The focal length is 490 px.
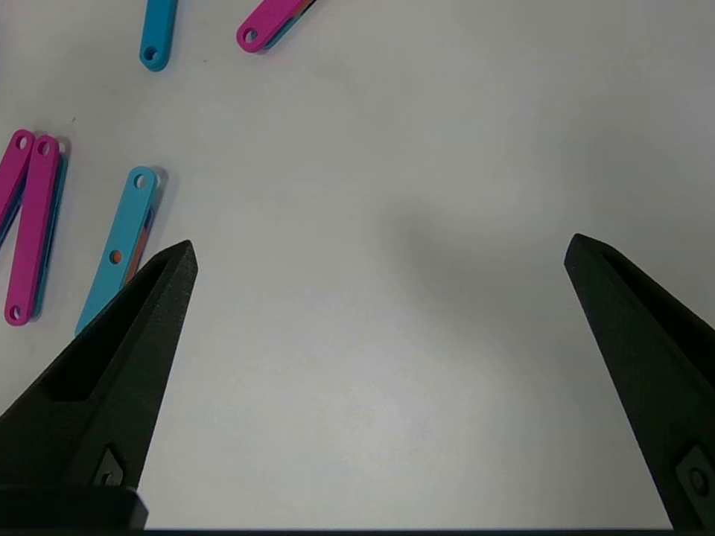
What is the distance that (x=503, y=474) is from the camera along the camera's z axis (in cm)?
24.7

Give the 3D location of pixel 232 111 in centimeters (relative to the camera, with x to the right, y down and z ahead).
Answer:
(-7.9, -9.8, 30.4)

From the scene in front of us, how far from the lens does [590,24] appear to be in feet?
0.858

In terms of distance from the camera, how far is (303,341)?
27.8cm

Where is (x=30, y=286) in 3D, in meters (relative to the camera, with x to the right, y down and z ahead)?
(-0.217, 0.013, 0.313)

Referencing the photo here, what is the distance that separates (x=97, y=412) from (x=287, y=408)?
0.210 metres

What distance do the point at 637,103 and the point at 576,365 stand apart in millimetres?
138

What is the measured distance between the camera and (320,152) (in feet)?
0.944

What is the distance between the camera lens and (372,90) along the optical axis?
0.285 metres

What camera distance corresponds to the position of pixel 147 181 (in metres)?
0.300

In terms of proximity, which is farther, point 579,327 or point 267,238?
point 267,238

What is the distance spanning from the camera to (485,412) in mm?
252

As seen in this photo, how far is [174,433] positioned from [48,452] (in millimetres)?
246

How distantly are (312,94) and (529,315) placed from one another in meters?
0.178

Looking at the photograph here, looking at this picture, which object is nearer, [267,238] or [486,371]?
[486,371]

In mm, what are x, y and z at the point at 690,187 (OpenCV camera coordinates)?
(164, -40, 243)

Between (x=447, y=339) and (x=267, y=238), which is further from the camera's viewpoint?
(x=267, y=238)

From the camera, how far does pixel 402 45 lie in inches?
11.15

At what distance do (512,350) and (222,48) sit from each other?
25.5 cm

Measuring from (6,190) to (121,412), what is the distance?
322mm

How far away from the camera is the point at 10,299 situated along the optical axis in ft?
1.033
